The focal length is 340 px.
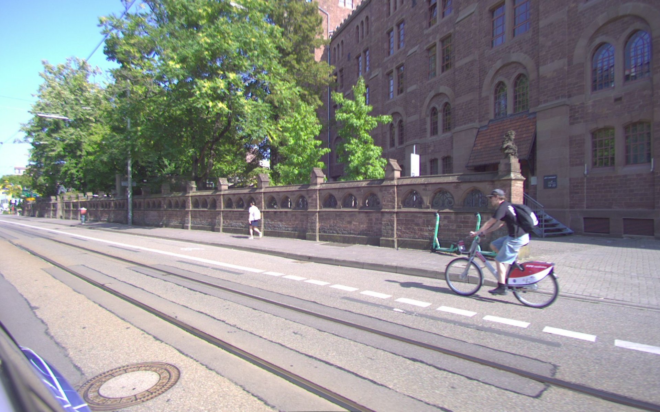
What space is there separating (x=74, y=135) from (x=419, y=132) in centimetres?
4208

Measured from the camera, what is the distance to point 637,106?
13232mm

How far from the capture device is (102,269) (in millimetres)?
8389

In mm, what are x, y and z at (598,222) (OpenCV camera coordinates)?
(11485, 745, 14379)

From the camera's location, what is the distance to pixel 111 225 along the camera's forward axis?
28515 millimetres

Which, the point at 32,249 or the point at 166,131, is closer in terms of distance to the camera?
the point at 32,249

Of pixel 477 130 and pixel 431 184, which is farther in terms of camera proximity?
pixel 477 130

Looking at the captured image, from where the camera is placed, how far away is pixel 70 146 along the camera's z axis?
147ft

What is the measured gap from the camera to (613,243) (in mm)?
11496

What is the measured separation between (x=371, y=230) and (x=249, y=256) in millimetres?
4191

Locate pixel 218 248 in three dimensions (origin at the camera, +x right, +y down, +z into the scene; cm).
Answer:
(-419, 166, 1348)

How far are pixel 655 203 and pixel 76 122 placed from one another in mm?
60486

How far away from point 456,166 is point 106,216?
97.6ft

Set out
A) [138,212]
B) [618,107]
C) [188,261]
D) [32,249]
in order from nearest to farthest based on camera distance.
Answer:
[188,261] < [32,249] < [618,107] < [138,212]

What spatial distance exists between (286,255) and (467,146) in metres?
14.1

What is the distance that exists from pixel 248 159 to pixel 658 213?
82.7 ft

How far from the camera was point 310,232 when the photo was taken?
537 inches

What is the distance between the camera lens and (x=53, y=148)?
141 ft

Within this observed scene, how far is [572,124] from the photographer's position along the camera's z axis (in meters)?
15.2

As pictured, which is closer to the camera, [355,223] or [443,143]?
[355,223]

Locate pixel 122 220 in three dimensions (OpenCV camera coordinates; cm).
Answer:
(-1675, 123, 2836)

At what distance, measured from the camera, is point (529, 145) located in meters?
16.3

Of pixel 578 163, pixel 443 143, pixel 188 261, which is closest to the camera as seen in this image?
pixel 188 261
